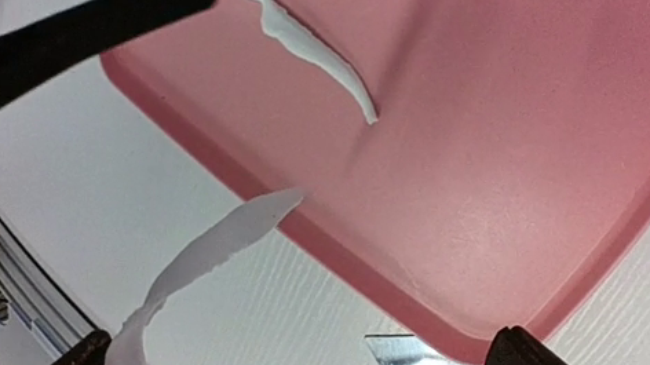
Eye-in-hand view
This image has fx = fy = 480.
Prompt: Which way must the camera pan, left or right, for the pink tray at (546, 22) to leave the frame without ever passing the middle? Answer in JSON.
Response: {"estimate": "left"}

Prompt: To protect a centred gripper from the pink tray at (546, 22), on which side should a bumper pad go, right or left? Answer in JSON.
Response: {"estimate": "right"}

